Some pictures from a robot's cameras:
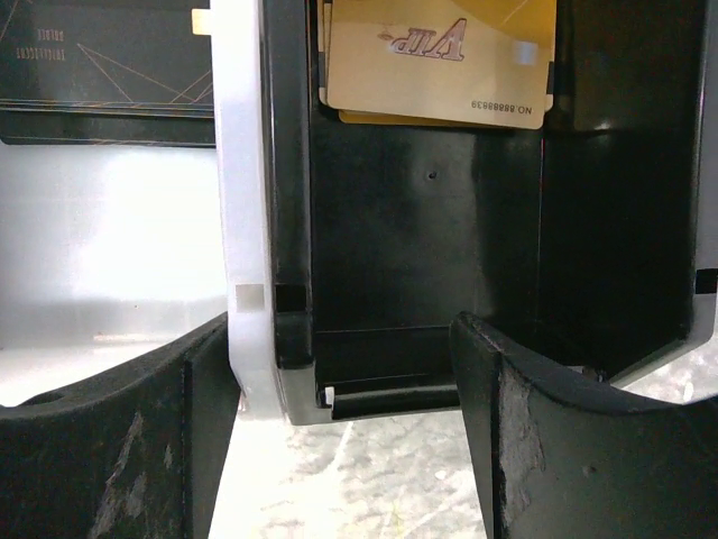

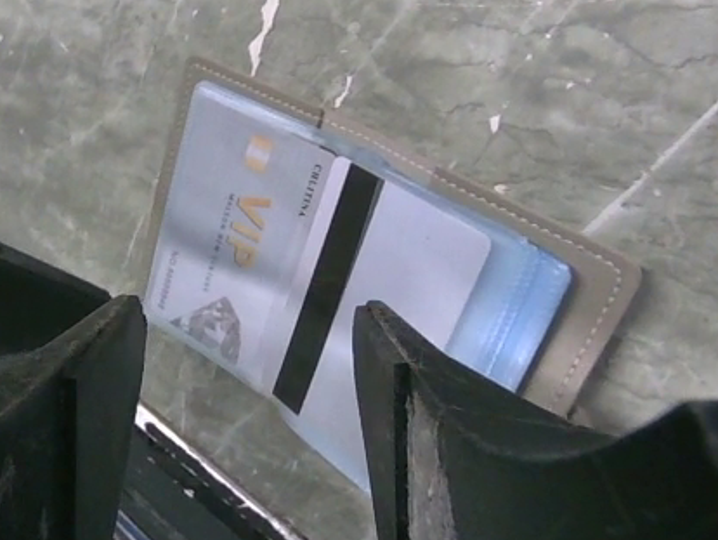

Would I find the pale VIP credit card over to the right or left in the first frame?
right
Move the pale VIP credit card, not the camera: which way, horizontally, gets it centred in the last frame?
right
